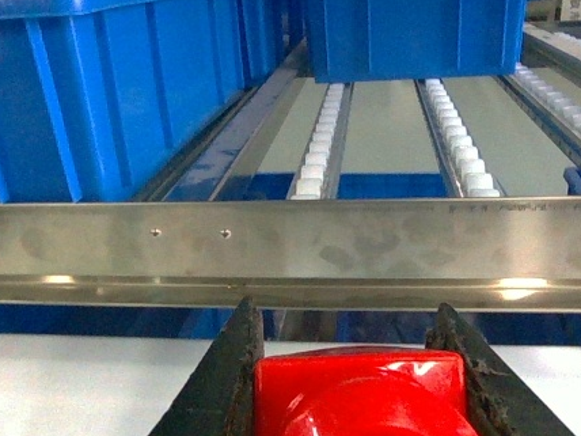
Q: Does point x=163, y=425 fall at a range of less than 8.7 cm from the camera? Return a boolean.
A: true
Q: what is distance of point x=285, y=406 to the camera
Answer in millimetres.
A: 78 mm
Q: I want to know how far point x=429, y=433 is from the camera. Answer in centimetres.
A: 6.7 cm
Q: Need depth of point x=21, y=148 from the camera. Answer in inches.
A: 16.4 in
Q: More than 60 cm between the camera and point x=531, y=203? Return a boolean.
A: false
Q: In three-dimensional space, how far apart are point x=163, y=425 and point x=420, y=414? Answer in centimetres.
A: 3.2 cm
